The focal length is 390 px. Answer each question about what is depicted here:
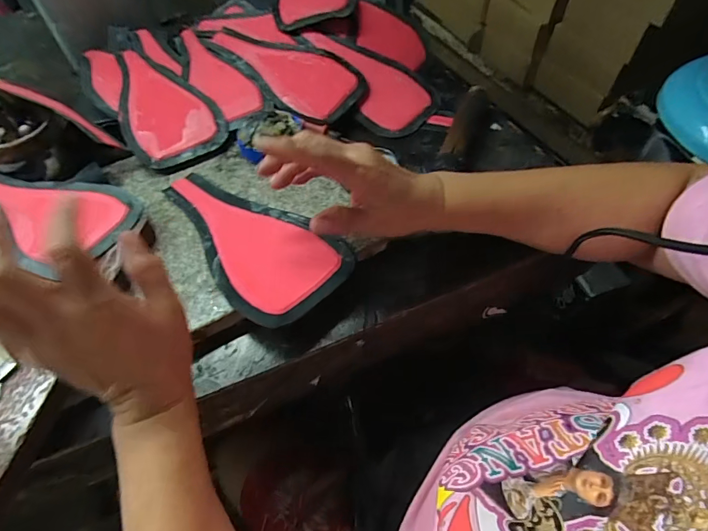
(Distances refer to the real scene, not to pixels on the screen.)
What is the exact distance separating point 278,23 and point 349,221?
0.398m

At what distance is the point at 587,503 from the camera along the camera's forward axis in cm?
22.9

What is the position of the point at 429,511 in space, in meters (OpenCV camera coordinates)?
(0.058, 0.194, 0.308)

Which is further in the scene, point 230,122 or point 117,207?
point 230,122

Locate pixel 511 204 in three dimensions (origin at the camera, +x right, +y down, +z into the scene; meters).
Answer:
(0.129, -0.049, 0.337)

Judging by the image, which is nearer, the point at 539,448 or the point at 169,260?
the point at 539,448

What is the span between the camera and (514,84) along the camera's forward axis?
1.068 metres

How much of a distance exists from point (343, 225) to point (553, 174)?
0.196 m

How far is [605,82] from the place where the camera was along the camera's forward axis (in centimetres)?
111.0

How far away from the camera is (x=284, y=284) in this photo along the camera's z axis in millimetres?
331

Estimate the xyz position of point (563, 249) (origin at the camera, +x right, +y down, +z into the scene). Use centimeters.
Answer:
(18.1, -1.3, 35.7)

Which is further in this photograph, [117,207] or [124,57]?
[124,57]

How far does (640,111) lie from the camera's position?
0.661m

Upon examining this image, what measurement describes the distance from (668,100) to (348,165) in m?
0.622

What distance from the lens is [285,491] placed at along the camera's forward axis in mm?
438

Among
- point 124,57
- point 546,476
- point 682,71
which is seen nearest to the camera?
point 546,476

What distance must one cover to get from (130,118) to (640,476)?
1.822ft

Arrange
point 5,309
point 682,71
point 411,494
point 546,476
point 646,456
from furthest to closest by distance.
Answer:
point 682,71 → point 411,494 → point 546,476 → point 646,456 → point 5,309

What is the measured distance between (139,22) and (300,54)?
31.2 centimetres

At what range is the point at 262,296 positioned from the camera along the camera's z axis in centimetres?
32.3

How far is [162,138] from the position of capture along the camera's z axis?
1.476ft

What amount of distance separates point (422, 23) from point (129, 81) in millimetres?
1124

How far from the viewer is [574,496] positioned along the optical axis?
0.777 ft
